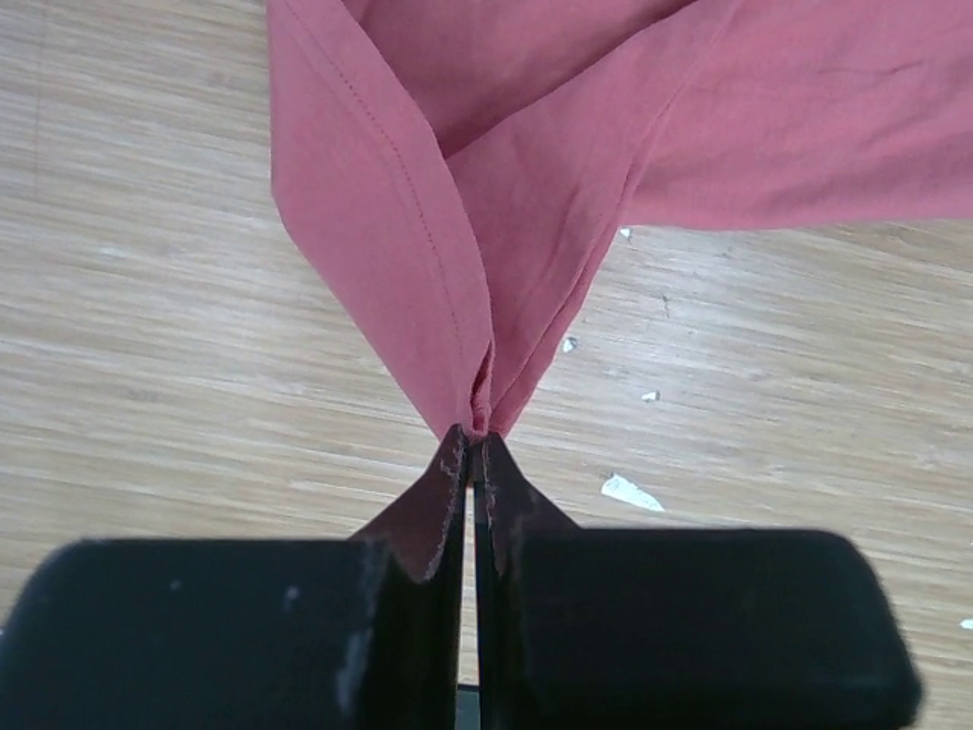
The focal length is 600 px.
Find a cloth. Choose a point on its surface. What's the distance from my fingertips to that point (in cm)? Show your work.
Where the fingertips would meet: pixel (474, 441), depth ~ 14.9 cm
Cloth: pixel (467, 148), depth ~ 22.1 cm
Forward = object depth - fingertip depth = 22.1 - 14.9 = 7.2 cm
Right of the fingertips ~ -0.4 cm
Down from the fingertips ~ -10.0 cm
Distance = sqrt(forward**2 + right**2 + down**2) = sqrt(7.2**2 + (-0.4)**2 + (-10.0)**2) = 12.3 cm
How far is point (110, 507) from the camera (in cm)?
28.7
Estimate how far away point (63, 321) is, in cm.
25.2
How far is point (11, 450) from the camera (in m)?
0.274
